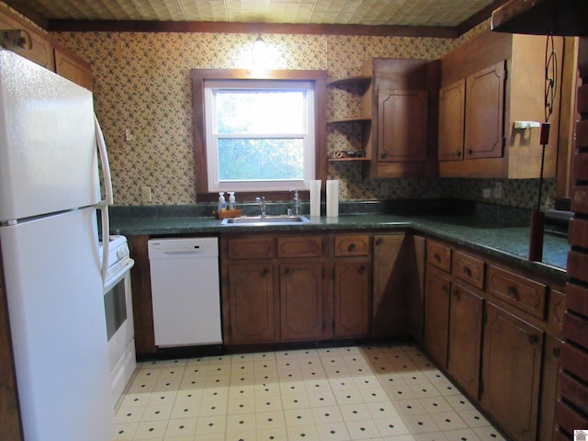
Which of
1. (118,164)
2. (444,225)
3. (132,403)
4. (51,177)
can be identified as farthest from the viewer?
(118,164)

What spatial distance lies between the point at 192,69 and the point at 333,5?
1172 millimetres

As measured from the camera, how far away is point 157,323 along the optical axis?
265 cm

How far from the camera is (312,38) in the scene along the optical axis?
313 cm

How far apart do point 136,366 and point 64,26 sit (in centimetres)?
256

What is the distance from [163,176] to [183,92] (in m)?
0.69

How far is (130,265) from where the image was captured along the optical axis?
2.42 m

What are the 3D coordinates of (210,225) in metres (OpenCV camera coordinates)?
(-0.57, 0.03, 2.65)

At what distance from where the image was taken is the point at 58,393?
127 cm

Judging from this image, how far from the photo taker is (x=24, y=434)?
1139 millimetres

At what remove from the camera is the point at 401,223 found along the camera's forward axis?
275 centimetres

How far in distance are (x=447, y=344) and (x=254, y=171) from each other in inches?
76.5

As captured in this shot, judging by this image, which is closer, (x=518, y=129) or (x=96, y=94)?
(x=518, y=129)

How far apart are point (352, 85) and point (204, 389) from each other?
2534 mm

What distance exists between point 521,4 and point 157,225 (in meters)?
2.43

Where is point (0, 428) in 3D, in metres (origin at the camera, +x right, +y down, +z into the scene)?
(-0.82, 0.58, 1.08)

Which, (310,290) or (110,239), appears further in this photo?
(310,290)

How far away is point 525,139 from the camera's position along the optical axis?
2.22 metres

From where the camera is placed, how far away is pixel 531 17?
0.84 metres

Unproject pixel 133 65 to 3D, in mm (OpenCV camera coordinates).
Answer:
(-1249, -1206, 3020)

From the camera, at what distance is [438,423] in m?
2.00

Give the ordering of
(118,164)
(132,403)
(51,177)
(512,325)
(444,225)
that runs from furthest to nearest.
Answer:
(118,164) → (444,225) → (132,403) → (512,325) → (51,177)

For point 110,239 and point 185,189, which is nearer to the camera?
point 110,239
